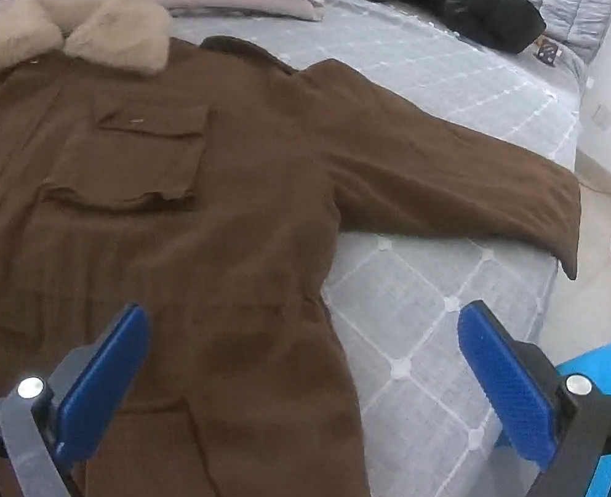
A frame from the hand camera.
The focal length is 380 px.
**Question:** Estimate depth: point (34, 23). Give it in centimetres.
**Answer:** 29.8

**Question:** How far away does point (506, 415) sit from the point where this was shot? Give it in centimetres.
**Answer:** 8.3

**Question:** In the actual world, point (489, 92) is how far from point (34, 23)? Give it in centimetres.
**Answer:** 73.6

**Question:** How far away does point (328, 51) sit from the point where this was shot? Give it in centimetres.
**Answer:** 54.2

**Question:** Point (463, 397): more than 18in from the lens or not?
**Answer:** Nope

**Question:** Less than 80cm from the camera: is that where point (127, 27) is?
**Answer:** Yep

